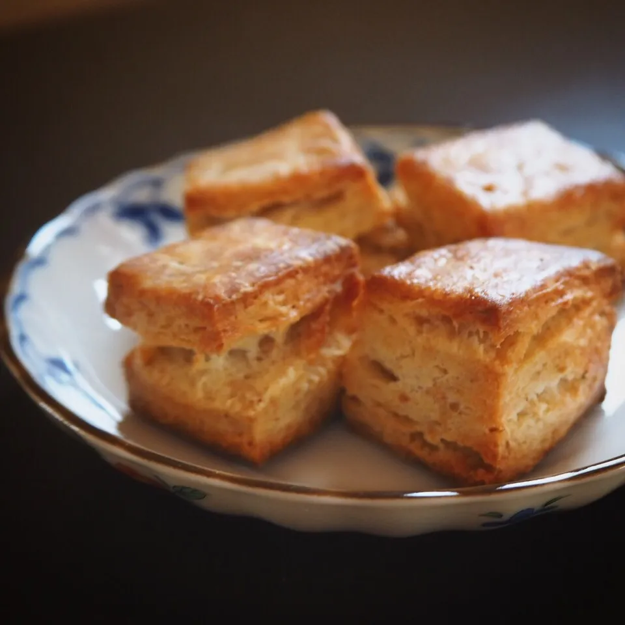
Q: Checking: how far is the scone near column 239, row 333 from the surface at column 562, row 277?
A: 6.9 cm.
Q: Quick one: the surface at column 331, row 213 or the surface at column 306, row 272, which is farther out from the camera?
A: The surface at column 331, row 213.
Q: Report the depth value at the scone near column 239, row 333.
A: 24.5 cm.
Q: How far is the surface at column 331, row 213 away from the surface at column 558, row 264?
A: 8.3 cm.
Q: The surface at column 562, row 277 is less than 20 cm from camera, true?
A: No.
